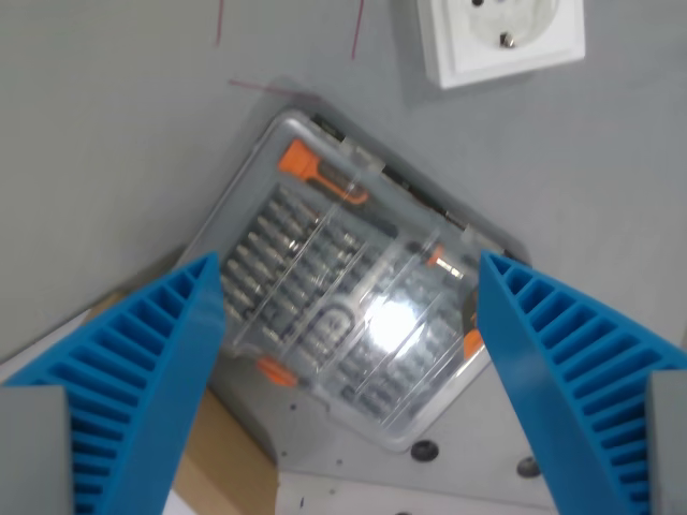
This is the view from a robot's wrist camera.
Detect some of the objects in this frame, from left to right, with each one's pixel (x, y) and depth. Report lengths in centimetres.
- brown cardboard box: [221, 470]; 35.8 cm
- white power socket: [465, 41]; 26.8 cm

